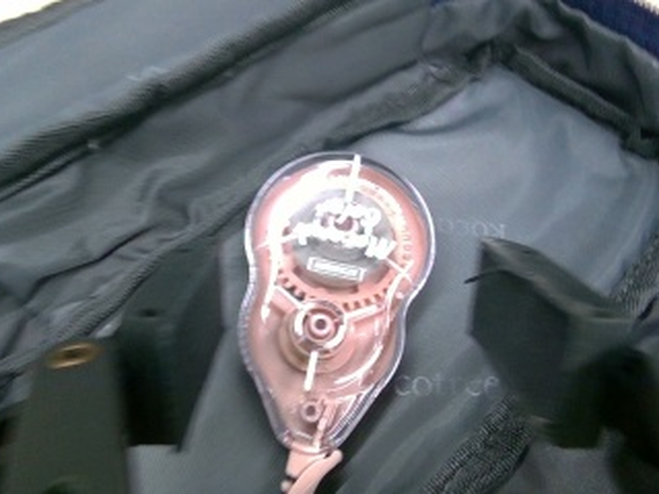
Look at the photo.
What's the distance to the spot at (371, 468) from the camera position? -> roughly 10.8cm
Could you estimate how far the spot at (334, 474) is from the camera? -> roughly 10.7cm
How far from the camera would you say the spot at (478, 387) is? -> roughly 11.6cm
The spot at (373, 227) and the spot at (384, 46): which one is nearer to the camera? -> the spot at (373, 227)
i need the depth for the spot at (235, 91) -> roughly 12.6cm
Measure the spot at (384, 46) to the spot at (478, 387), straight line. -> roughly 10.6cm
